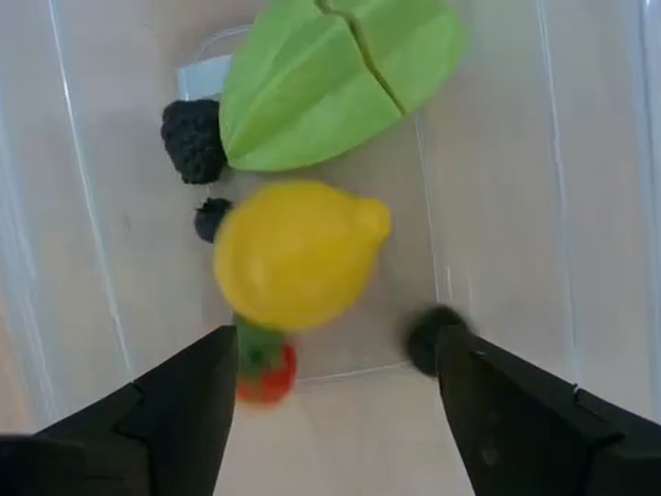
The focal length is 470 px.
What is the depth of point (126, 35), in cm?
15.9
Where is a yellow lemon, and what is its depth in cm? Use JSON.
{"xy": [297, 253], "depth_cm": 12.8}
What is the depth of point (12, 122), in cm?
16.3
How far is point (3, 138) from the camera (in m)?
0.164
